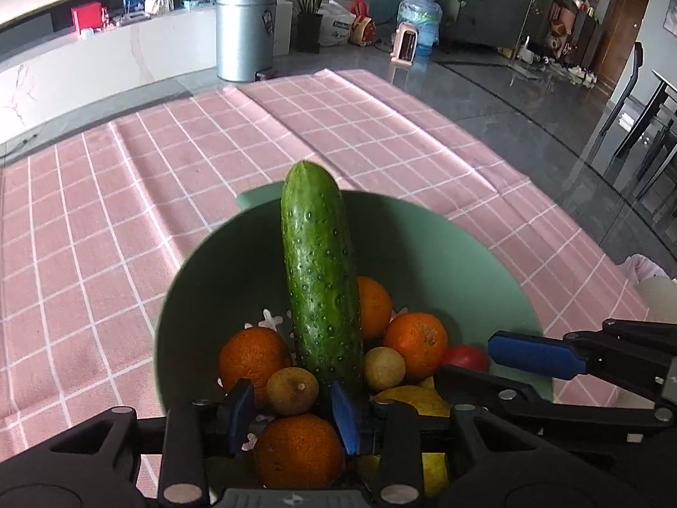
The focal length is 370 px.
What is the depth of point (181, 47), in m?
1.26
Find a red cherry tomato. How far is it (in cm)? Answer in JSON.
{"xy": [464, 356], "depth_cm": 19.5}
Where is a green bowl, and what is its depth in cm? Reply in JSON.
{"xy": [431, 266], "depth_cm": 22.4}
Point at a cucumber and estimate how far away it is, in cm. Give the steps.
Pixel: (316, 235)
Endpoints: (287, 283), (356, 274)
Span in the image = √((356 − 287)² + (283 − 274)²) = 70 px
True span ≈ 3.6 cm
Distance from the camera = focal length × true span ÷ span in the image = 370 × 3.6 ÷ 70 = 19.0 cm
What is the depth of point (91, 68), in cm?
109.9
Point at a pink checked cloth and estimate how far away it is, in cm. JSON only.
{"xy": [31, 286], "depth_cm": 24.8}
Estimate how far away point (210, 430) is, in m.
0.10
